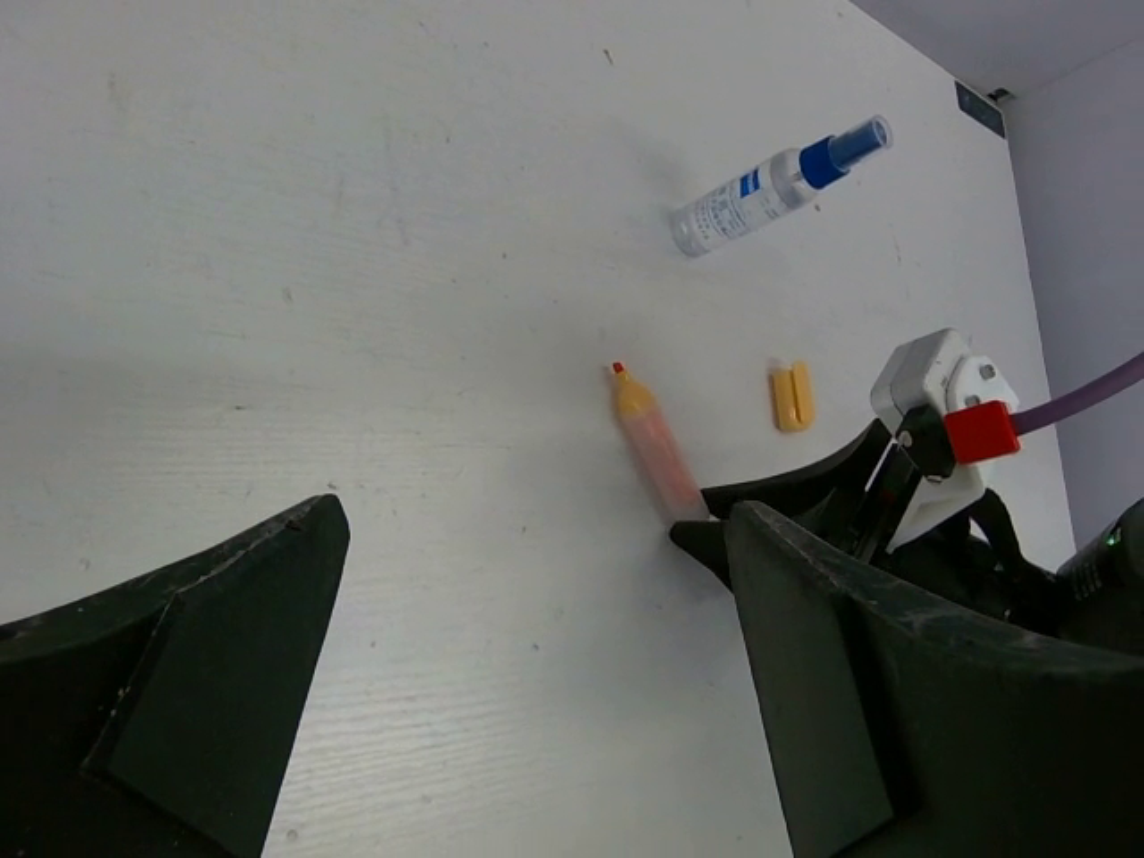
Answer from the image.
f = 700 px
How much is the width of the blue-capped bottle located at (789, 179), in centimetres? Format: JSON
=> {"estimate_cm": 2.8}
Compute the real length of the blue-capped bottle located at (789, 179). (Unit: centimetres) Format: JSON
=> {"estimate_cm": 12.8}
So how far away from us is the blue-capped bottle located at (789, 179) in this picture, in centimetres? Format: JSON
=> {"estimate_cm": 36.6}
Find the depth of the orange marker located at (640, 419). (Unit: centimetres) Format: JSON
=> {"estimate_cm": 38.3}
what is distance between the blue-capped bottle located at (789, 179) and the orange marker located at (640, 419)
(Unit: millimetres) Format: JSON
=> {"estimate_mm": 148}
